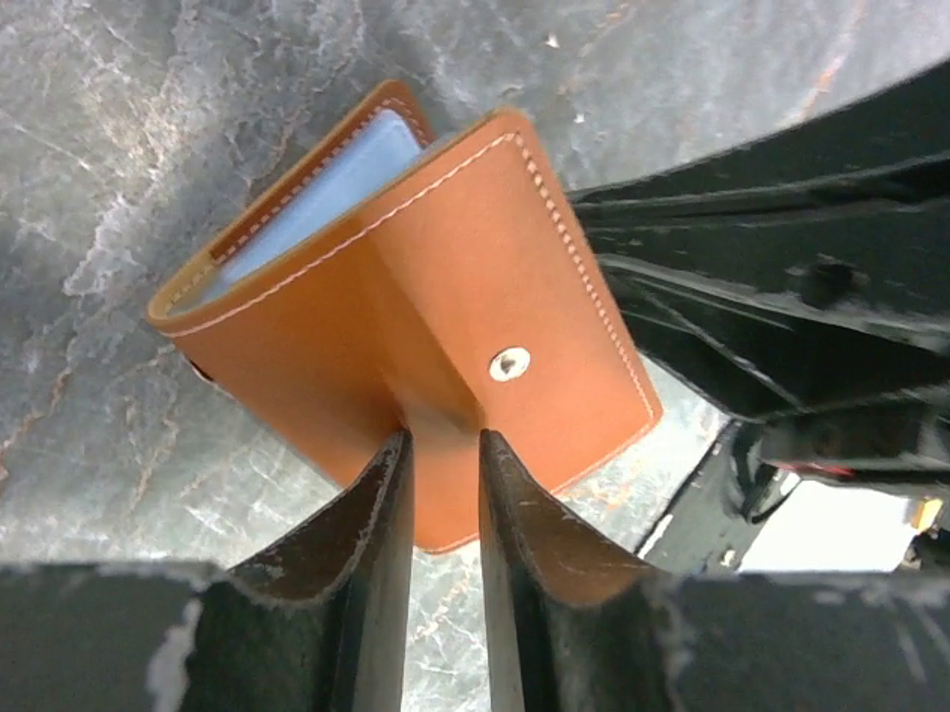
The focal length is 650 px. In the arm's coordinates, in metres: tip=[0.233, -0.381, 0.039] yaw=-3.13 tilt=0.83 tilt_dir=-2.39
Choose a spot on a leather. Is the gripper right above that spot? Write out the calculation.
Leather: pixel (351, 338)
Going straight down, the gripper lands at: (444, 443)
Error right in the image ≈ -0.024 m
Error up in the image ≈ 0.031 m
Image right, in the arm's axes = (cos(yaw), sin(yaw)) = (cos(-3.13), sin(-3.13)) = (-1.000, -0.012)
Image up, in the arm's axes = (-sin(yaw), cos(yaw)) = (0.012, -1.000)
Move = error right × image right + error up × image up = -0.024 × (-1.000, -0.012) + 0.031 × (0.012, -1.000) = (0.024, -0.031) m
New position = tip + move = (0.233, -0.381) + (0.024, -0.031) = (0.257, -0.412) m
Distance to move = √(0.024² + (-0.031)²) = 0.039 m
Lined up (within 0.02 m)? 0.039 ≥ 0.02, so no
